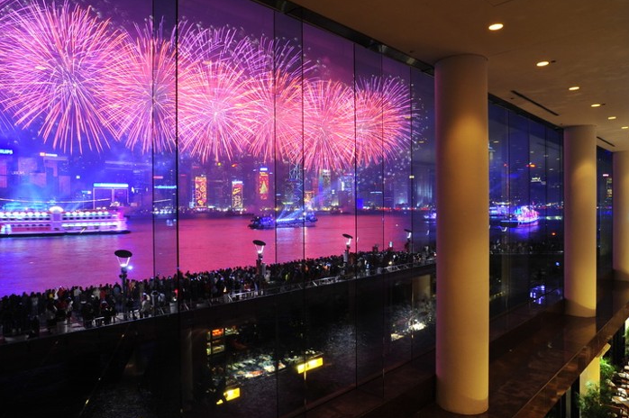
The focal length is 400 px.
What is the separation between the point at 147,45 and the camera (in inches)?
277

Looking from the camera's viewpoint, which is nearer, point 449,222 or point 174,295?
point 449,222

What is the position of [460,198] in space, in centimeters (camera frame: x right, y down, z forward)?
(179, -13, 502)

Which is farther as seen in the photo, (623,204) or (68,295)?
(623,204)

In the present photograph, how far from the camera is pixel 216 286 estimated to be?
10743 mm

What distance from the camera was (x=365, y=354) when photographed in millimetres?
6940

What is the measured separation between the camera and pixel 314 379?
5923 millimetres

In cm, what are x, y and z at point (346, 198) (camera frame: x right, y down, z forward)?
(64, -21, 832)

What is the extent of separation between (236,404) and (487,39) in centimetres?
539

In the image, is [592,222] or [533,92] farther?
[592,222]

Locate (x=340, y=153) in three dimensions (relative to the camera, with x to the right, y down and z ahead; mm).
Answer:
(521, -1173, 8500)

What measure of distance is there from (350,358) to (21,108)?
8761 millimetres

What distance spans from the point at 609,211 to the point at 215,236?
37.4 m

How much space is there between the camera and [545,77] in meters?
5.93

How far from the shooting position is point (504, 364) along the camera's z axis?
690 cm

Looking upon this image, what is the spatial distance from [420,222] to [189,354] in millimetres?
5601

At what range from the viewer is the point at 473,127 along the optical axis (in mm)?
4998

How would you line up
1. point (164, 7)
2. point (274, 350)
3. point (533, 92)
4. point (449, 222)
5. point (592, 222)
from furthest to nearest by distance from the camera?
1. point (592, 222)
2. point (274, 350)
3. point (533, 92)
4. point (449, 222)
5. point (164, 7)

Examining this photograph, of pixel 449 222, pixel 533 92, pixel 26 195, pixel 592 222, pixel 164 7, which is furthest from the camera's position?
pixel 26 195

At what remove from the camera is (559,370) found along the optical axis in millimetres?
6583

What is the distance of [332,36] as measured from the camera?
16.7ft

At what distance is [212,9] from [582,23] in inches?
158

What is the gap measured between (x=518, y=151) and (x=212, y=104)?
26.5 ft
